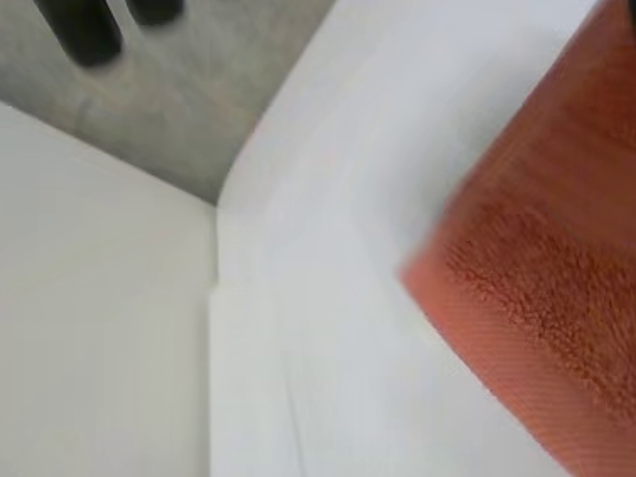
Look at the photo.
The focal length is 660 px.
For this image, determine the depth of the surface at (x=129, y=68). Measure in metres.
Approx. 0.559 m.
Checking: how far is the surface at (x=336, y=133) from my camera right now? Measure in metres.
Approx. 0.396 m.
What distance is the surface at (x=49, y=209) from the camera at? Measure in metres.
Approx. 0.459 m.
